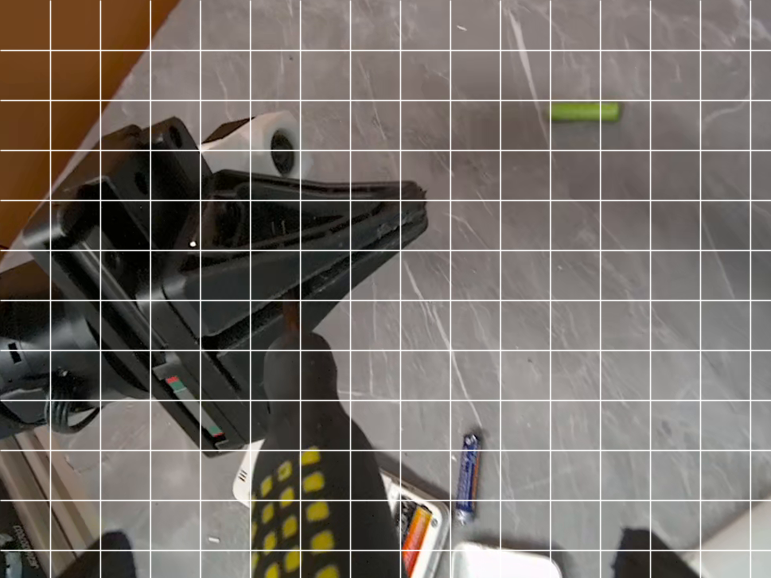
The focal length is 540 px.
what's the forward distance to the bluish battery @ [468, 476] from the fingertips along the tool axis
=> about 15.0 centimetres
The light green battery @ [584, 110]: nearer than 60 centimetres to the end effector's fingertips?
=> yes
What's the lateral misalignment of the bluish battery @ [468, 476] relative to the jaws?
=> 5.6 centimetres to the right
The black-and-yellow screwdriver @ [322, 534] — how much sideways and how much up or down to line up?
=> 0.7 centimetres to the left, 0.9 centimetres up
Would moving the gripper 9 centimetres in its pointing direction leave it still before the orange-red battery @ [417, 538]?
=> yes
